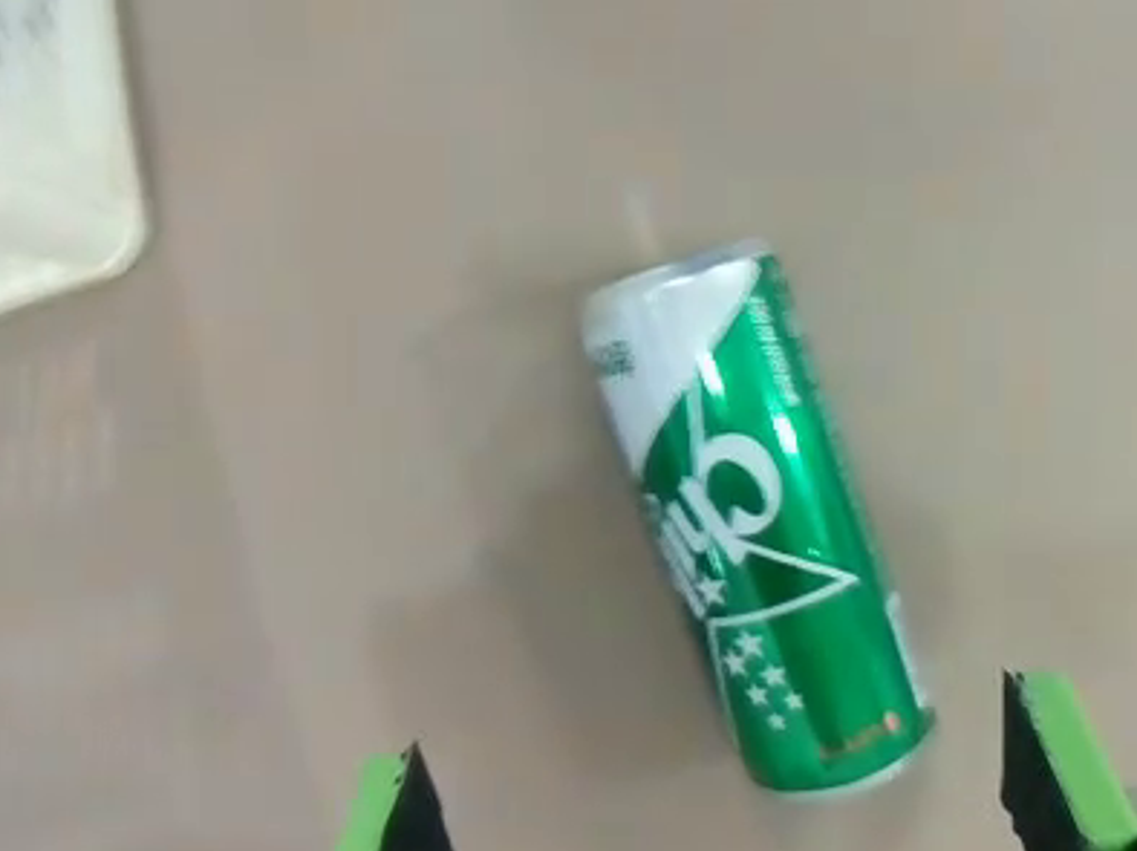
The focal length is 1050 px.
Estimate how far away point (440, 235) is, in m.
0.277
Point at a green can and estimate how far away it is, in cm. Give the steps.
Location: (722, 422)
Edges: (668, 267), (854, 786)
Size in the image = sqrt((854 - 668)^2 + (786 - 267)^2) = 551 px
Real size: about 13.5 cm
Distance = focal length * real size / size in the image = 1050 * 13.5 / 551 = 25.7 cm
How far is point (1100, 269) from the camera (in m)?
0.296
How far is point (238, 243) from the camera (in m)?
0.271
